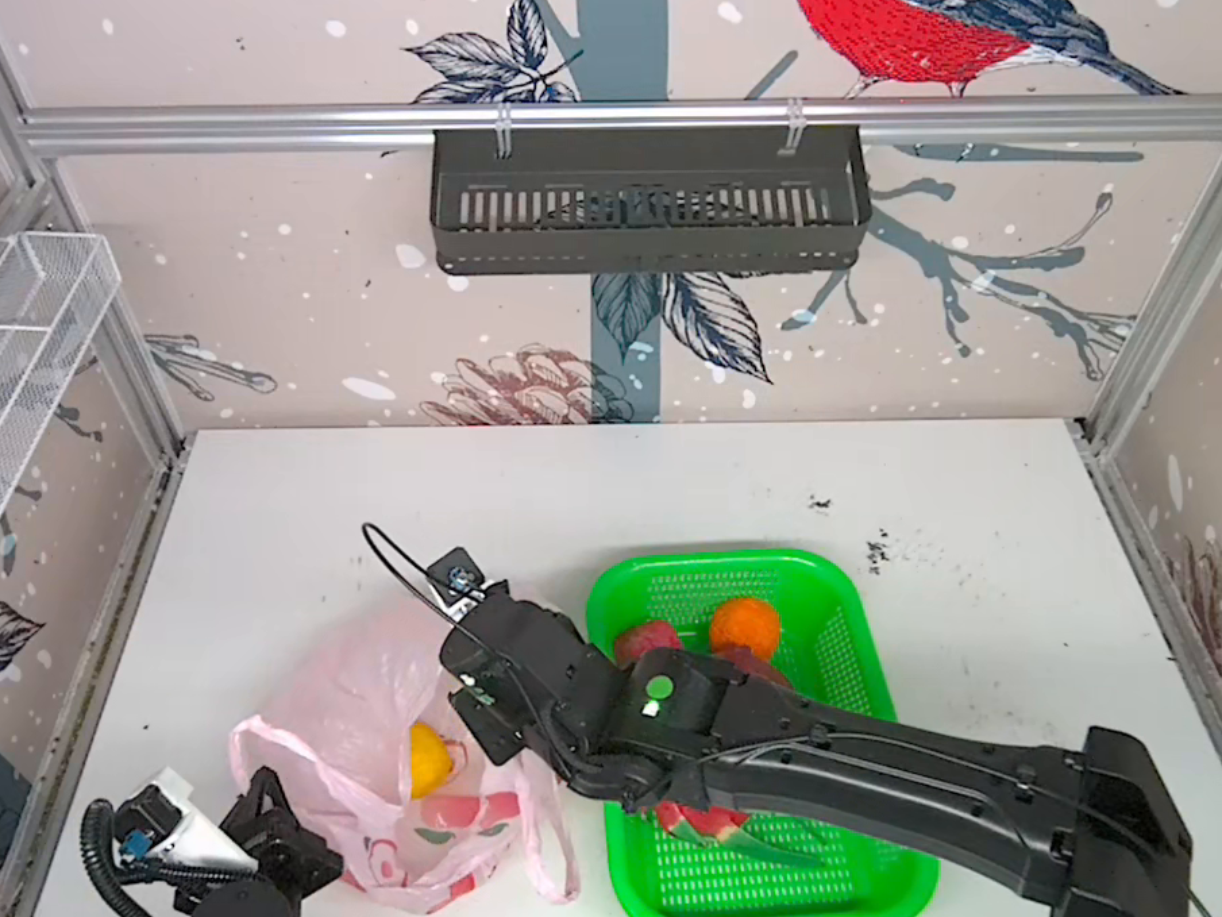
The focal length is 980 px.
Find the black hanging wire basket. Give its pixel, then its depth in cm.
(582, 200), 110.4 cm
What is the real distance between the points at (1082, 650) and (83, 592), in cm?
112.0
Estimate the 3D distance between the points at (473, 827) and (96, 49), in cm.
80.2
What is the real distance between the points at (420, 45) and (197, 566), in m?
0.61
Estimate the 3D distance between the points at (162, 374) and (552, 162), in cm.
57.9
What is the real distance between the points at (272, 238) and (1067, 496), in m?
0.99
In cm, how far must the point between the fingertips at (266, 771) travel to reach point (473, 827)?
17.7
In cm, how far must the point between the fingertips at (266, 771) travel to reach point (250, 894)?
19.2
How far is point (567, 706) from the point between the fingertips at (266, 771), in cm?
31.6
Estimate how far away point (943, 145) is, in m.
1.02
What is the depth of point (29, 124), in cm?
96.1
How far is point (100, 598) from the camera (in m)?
1.15
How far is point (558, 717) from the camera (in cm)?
56.3
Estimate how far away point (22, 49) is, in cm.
92.0
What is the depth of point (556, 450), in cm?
128.1
